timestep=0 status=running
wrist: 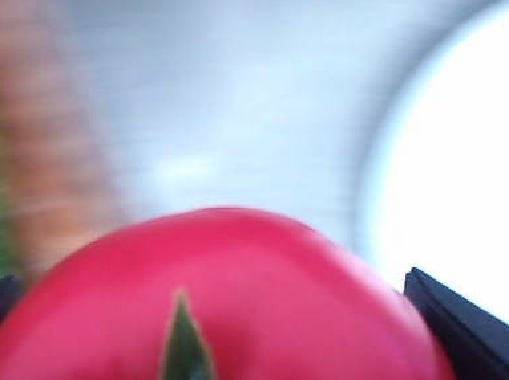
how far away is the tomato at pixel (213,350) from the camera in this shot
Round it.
roughly 8 centimeters

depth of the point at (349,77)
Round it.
roughly 25 centimeters

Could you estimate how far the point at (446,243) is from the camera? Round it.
roughly 28 centimeters

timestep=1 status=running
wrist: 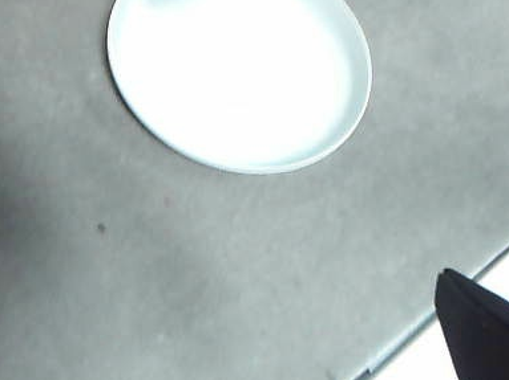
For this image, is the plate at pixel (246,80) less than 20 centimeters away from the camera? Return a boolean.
false

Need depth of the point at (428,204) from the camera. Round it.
roughly 43 centimeters

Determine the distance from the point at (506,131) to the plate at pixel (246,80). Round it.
roughly 20 centimeters

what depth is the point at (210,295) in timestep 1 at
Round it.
roughly 36 centimeters

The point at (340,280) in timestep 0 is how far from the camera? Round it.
roughly 9 centimeters

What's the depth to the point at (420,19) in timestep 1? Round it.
roughly 49 centimeters

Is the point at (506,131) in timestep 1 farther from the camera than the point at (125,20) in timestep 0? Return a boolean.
true

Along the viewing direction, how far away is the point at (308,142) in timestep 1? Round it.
roughly 41 centimeters

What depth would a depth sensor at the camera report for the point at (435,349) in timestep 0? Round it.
roughly 9 centimeters

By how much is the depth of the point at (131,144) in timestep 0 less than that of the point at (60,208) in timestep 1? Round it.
12 centimeters

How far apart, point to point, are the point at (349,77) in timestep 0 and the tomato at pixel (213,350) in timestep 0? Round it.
roughly 19 centimeters

